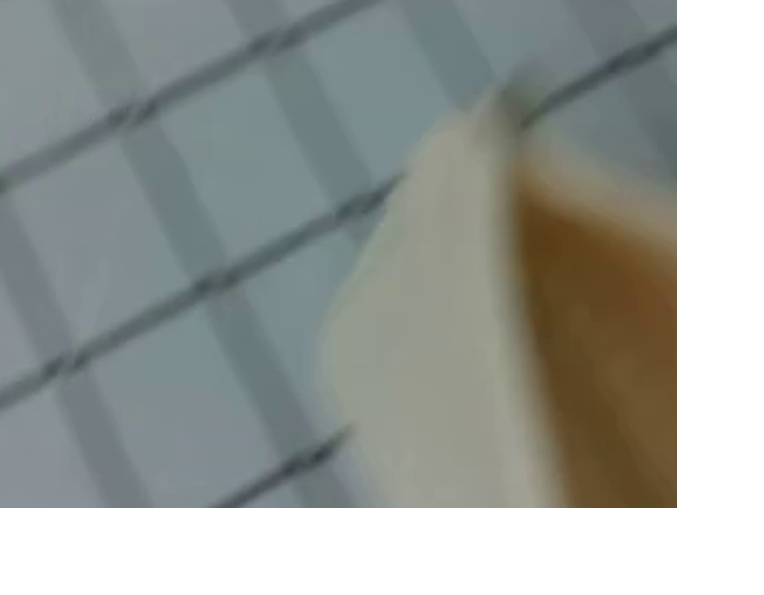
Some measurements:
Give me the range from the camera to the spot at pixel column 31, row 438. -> Maybe 31.0 centimeters.
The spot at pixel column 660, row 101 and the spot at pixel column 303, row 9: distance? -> Around 10.1 centimeters.
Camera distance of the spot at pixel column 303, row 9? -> I'd say 36.0 centimeters.
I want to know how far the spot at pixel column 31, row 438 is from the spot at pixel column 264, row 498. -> Estimated: 5.8 centimeters.
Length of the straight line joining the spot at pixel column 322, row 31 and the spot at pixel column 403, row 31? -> It comes to 2.2 centimeters.
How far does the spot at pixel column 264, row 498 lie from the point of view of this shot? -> Roughly 30.7 centimeters from the viewpoint.
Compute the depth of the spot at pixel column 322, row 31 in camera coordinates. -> Close to 35.8 centimeters.
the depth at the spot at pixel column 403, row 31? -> It's about 36.0 centimeters away.
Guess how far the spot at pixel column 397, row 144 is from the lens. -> The camera is 34.8 centimeters from the spot at pixel column 397, row 144.
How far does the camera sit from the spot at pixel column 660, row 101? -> Maybe 35.7 centimeters.
